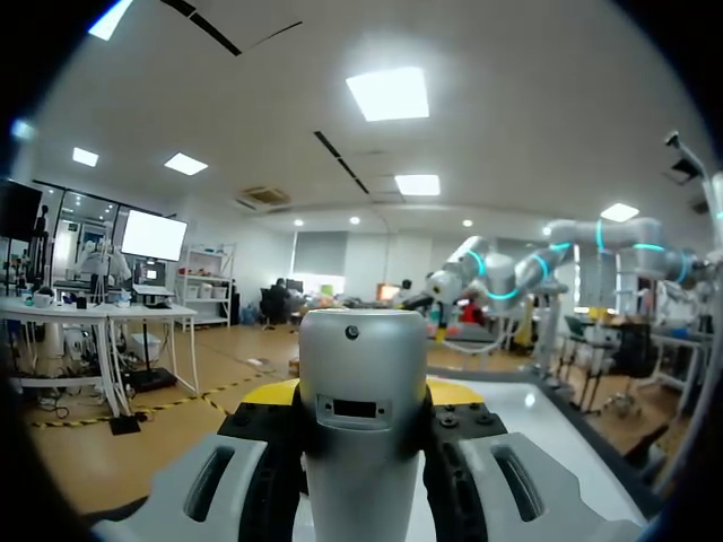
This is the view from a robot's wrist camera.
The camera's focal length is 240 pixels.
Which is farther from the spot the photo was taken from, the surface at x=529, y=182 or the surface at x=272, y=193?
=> the surface at x=272, y=193
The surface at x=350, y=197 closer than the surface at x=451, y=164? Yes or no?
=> no
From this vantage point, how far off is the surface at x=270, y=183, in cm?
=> 345 centimetres
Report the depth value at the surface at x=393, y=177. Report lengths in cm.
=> 316 centimetres
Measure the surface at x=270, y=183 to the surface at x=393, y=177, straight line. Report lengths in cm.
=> 197 centimetres
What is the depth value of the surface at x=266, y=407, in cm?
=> 8 centimetres
